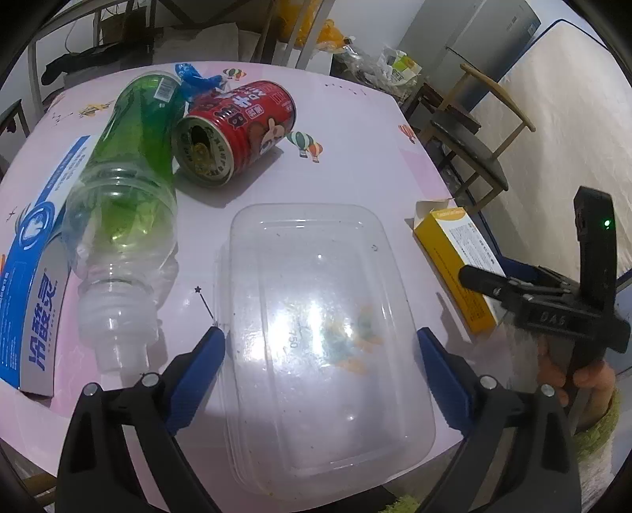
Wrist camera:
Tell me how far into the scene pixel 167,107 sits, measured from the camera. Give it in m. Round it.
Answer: I'd estimate 0.12 metres.
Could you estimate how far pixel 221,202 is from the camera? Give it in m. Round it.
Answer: I'd say 0.17 metres.
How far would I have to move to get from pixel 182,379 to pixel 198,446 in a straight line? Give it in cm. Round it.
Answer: They're about 6 centimetres apart.
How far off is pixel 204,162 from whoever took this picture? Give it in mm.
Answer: Its depth is about 146 millimetres.
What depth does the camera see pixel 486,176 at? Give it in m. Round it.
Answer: It's roughly 0.69 metres from the lens.
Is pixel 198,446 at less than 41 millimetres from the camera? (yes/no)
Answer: No
